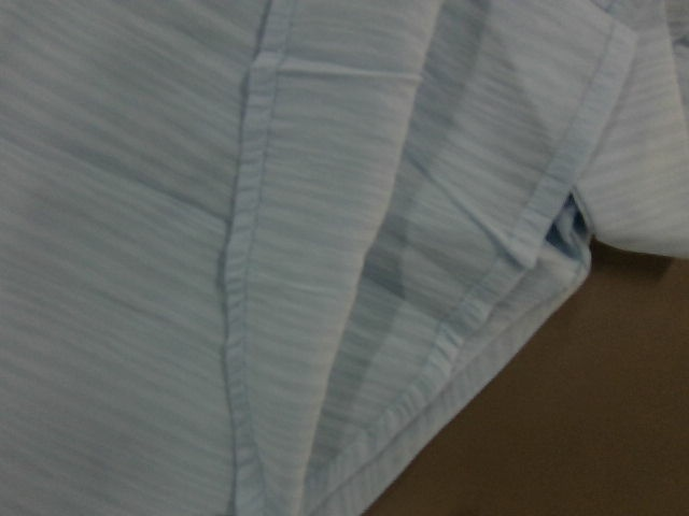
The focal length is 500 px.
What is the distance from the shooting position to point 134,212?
13.5 centimetres

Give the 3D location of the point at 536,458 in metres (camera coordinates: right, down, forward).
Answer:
(0.063, 0.067, 0.164)

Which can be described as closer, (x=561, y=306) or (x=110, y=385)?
(x=110, y=385)

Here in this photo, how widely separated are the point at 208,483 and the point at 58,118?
10.8cm

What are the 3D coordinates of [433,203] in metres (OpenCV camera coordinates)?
(0.026, -0.016, 0.147)

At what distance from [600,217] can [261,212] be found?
9.9cm

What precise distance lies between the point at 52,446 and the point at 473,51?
163mm

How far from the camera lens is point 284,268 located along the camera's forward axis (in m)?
0.142

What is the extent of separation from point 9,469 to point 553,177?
17.4 centimetres

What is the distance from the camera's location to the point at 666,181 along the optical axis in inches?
6.05

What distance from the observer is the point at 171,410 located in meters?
0.141

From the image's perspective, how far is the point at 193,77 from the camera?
135 mm

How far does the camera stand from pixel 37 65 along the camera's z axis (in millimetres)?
128

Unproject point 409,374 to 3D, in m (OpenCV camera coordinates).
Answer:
(0.019, 0.036, 0.151)

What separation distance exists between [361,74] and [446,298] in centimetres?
7.0

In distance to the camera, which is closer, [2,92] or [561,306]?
[2,92]

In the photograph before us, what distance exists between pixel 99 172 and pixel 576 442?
169 mm

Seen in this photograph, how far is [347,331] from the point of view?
14.7 centimetres

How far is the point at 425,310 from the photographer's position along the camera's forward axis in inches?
5.88

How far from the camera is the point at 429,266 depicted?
147mm
